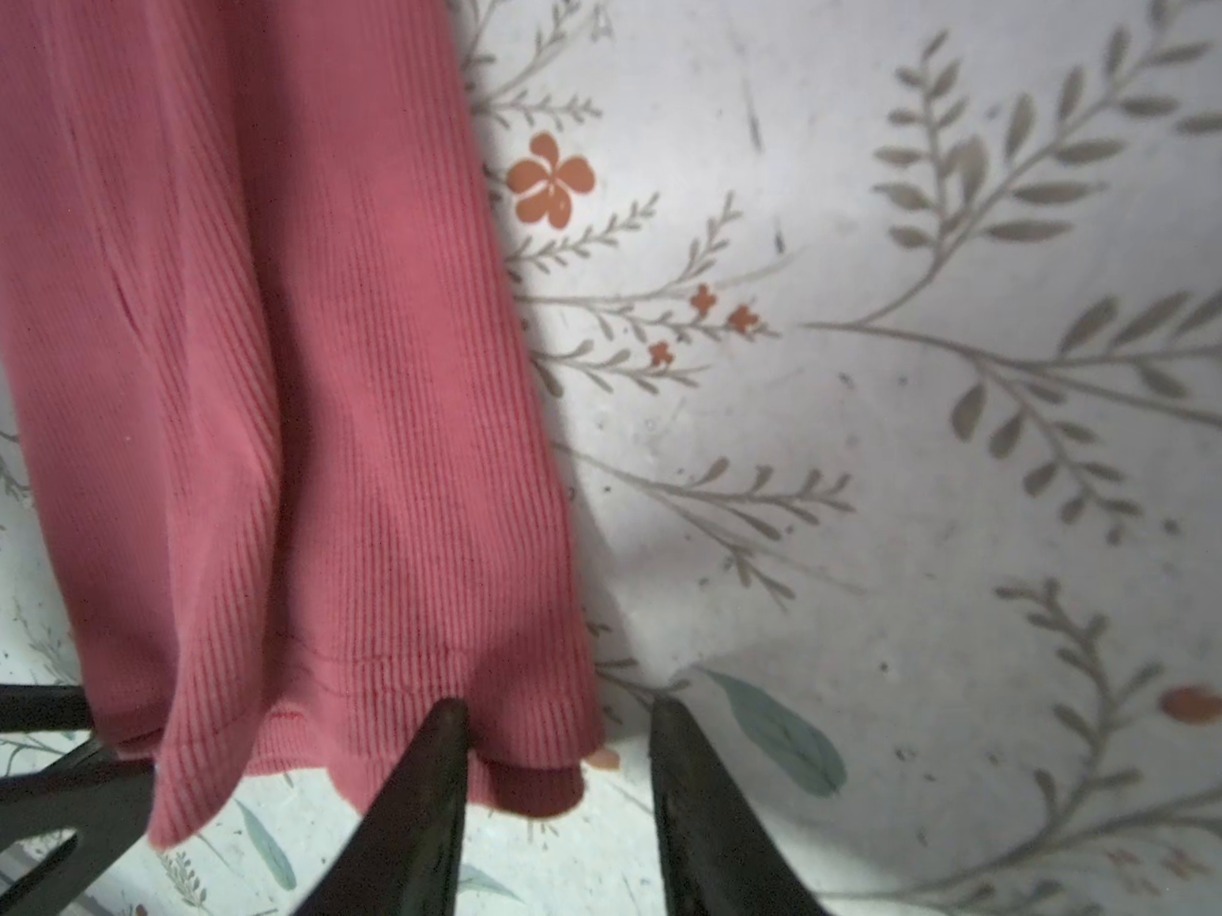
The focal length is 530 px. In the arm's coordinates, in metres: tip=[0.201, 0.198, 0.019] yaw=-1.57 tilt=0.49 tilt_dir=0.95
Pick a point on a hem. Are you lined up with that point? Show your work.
Hem: pixel (537, 730)
Where the gripper would land: (562, 734)
Error right in the picture ≈ -0.004 m
Error up in the picture ≈ 0.000 m
Picture right, in the arm's axes = (cos(yaw), sin(yaw)) = (cos(-1.57), sin(-1.57)) = (0.001, -1.000)
Picture up, in the arm's axes = (-sin(yaw), cos(yaw)) = (1.000, 0.001)
Move = error right × picture right + error up × picture up = -0.004 × (0.001, -1.000) + 0.000 × (1.000, 0.001) = (0.000, 0.004) m
Goal = tip + move = (0.201, 0.198) + (0.000, 0.004) = (0.201, 0.202) m
Distance to move = √(0.000² + 0.004²) = 0.004 m
Lined up (within 0.02 m)? 0.004 < 0.02, so yes
